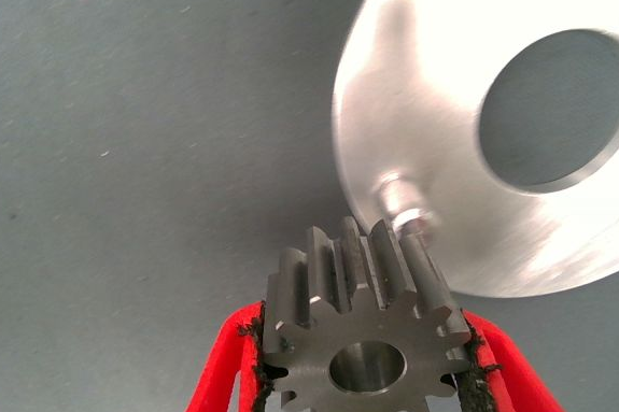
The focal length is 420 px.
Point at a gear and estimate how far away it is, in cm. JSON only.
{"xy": [366, 328], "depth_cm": 7.6}
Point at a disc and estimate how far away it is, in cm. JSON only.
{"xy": [439, 32], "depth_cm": 11.2}
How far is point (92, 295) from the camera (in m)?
0.16
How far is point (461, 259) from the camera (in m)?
0.15
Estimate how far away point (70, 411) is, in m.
0.19
